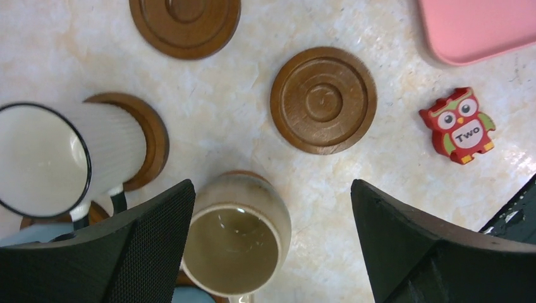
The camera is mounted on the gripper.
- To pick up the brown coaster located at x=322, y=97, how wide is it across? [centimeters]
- 10.8 cm or so.
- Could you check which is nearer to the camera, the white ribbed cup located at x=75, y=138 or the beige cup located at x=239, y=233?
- Should be the white ribbed cup.
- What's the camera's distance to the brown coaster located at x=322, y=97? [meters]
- 0.282 m from the camera.
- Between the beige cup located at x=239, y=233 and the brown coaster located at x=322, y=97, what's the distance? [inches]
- Somewhere around 7.0 in.
